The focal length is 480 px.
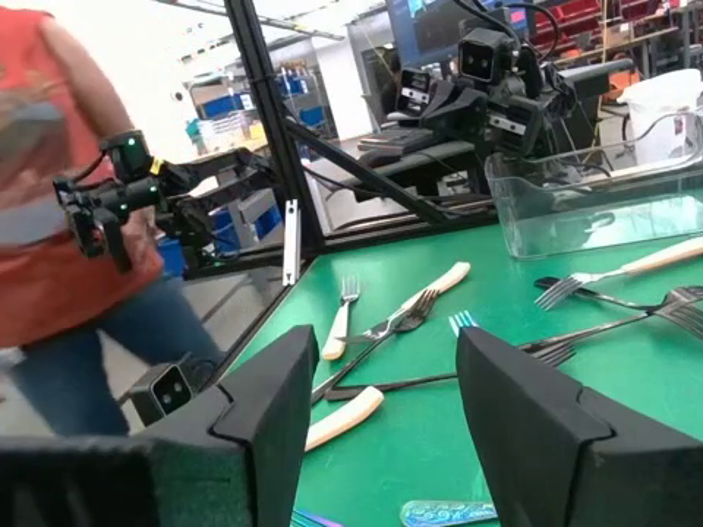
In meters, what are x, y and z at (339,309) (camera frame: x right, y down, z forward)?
(-0.015, 0.055, 0.567)

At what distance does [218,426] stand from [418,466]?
0.280 meters

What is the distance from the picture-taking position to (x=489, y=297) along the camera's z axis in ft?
1.625

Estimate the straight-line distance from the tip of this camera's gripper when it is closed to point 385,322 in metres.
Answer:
0.391

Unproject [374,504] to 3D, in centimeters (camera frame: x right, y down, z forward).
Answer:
(1.4, 14.9, 29.1)

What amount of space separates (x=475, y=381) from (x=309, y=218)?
71.5 cm

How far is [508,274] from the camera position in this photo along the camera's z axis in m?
0.536

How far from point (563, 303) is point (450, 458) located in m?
0.214

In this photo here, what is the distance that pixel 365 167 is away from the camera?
0.748 metres

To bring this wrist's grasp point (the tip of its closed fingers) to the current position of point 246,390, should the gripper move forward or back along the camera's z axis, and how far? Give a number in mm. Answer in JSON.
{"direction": "back", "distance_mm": 37}

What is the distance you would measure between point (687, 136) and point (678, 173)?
4.33 inches

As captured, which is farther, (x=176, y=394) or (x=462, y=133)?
(x=462, y=133)

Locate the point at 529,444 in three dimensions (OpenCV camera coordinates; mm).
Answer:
(28, 28, 73)

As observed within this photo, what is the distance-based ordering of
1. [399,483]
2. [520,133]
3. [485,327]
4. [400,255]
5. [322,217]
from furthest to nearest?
[322,217] > [400,255] > [520,133] > [485,327] > [399,483]

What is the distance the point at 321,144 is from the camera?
750mm

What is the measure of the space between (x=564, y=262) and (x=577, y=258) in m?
0.015

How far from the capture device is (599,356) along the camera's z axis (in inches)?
14.43

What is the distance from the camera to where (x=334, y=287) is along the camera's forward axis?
0.638 metres

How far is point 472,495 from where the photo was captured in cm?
28.0

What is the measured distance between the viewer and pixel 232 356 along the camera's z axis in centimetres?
52.5

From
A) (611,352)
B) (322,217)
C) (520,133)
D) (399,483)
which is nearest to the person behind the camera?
(399,483)

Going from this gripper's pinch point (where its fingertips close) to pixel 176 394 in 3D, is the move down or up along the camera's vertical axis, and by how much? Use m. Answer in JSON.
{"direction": "down", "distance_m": 0.110}

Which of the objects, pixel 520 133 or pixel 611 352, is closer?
pixel 611 352

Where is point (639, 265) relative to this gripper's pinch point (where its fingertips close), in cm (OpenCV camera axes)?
(27.1, -1.7, 35.2)

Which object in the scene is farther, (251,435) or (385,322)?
(385,322)

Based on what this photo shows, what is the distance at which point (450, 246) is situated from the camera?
26.24 inches

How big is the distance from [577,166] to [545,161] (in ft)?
0.112
